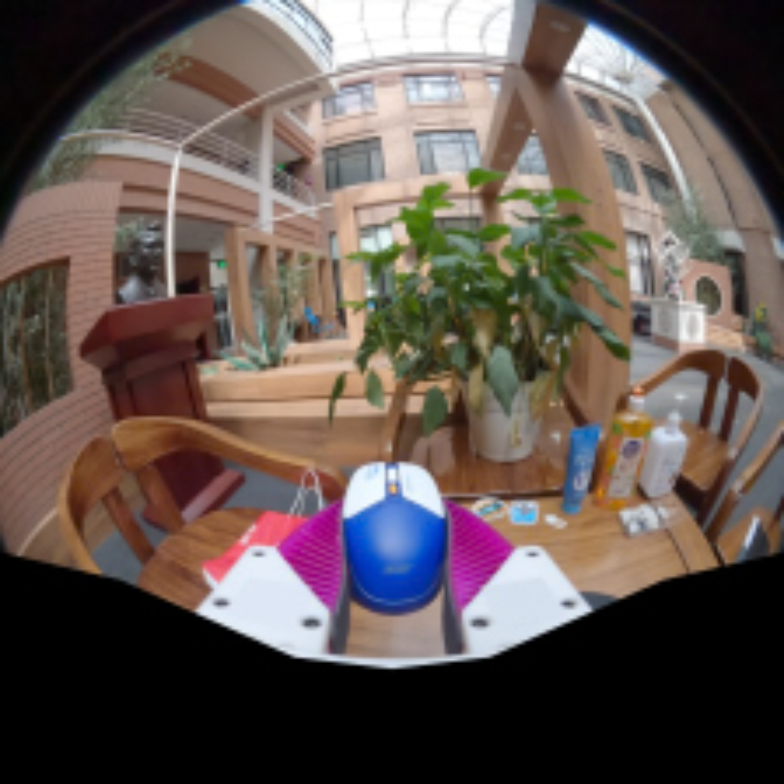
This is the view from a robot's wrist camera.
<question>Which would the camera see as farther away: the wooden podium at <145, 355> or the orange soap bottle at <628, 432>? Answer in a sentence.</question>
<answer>Between the wooden podium at <145, 355> and the orange soap bottle at <628, 432>, the greater distance from the camera belongs to the wooden podium.</answer>
